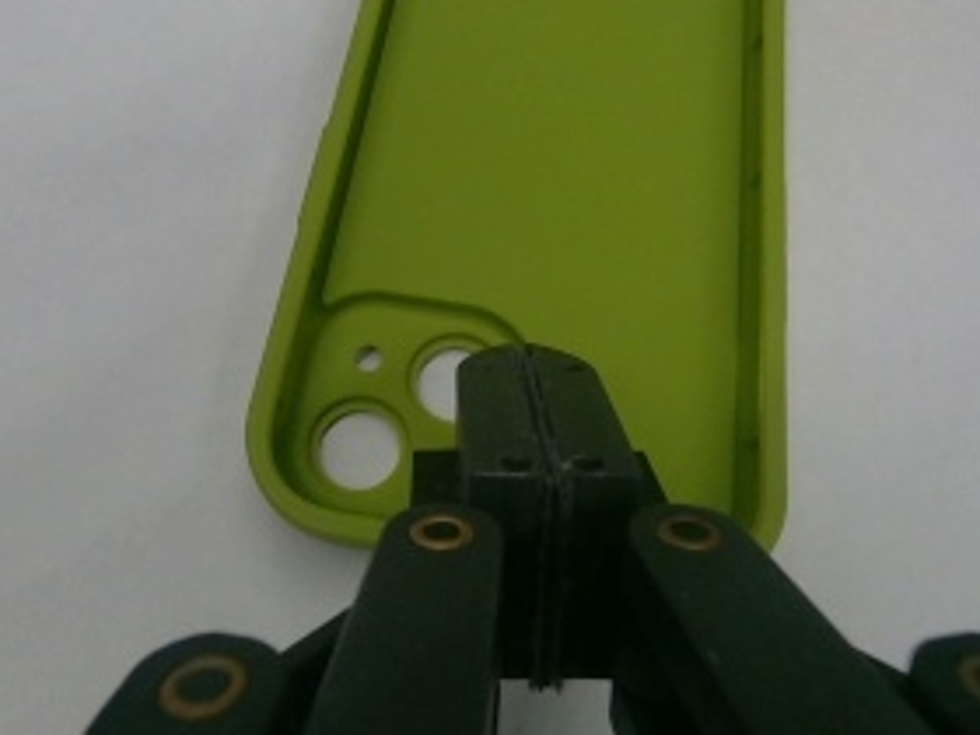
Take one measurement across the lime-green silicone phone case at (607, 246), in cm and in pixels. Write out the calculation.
Real span: about 7.9 cm
Endpoints: (295, 246), (782, 246)
Span in the image = 782 - 295 = 487 px
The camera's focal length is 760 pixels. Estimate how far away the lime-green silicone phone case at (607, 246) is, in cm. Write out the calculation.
Depth = focal length * real span / span in the image = 760 * 7.9 / 487 = 12.3 cm
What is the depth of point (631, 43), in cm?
14.5
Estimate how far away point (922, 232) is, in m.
0.136
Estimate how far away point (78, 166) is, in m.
0.132
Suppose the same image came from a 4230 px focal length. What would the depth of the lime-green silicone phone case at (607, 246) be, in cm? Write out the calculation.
Depth = focal length * real span / span in the image = 4230 * 7.9 / 487 = 68.6 cm
